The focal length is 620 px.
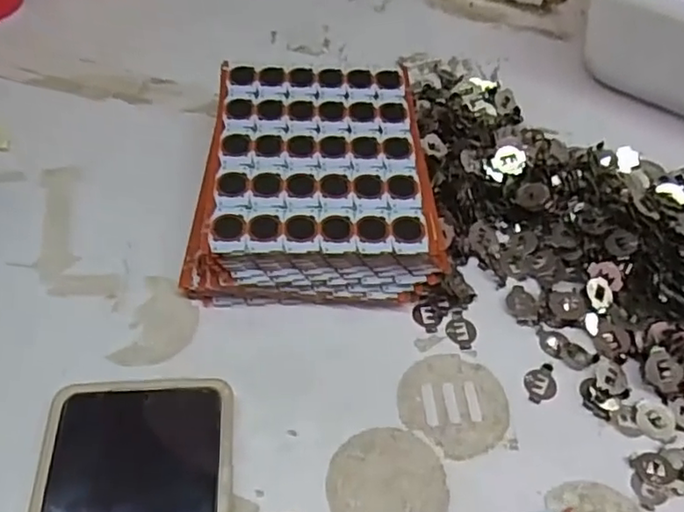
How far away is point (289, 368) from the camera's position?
31.3 centimetres

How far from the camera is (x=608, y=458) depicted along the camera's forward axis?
0.30 metres

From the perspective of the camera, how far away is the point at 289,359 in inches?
12.44

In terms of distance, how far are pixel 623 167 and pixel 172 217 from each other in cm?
28.2

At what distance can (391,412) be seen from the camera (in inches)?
11.95

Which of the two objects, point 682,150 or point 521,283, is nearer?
point 521,283

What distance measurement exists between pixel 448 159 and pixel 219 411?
20.6 centimetres

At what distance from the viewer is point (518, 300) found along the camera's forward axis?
343mm

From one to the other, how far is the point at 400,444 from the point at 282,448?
56mm

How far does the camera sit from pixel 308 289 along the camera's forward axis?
1.070 feet

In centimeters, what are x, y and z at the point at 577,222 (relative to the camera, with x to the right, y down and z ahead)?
(14.1, -2.0, 37.4)

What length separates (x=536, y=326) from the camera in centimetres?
33.7

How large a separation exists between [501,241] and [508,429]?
0.380 ft

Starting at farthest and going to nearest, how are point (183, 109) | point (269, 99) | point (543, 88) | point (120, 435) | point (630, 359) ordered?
1. point (543, 88)
2. point (183, 109)
3. point (269, 99)
4. point (630, 359)
5. point (120, 435)

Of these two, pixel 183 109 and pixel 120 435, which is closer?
pixel 120 435

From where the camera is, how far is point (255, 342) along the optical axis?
0.32m

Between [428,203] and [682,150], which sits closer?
[428,203]

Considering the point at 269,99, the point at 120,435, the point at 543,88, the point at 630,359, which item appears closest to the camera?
the point at 120,435

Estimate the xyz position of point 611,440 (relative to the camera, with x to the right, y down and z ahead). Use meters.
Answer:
(0.132, 0.090, 0.304)

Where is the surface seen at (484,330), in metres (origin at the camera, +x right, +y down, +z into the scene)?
(0.076, 0.040, 0.333)

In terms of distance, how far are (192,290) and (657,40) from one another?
1.171ft

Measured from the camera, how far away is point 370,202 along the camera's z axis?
12.91 inches

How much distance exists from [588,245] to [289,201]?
0.580ft
